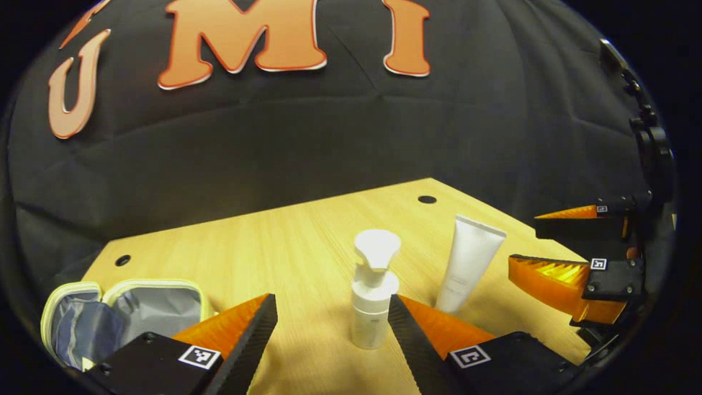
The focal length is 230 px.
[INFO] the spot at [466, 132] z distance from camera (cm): 80.7
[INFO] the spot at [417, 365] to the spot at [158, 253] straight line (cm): 61.6
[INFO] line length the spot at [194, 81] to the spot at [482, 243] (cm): 63.8
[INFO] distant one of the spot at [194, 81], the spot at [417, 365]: spot at [194, 81]
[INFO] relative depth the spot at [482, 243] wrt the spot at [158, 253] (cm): -19.1
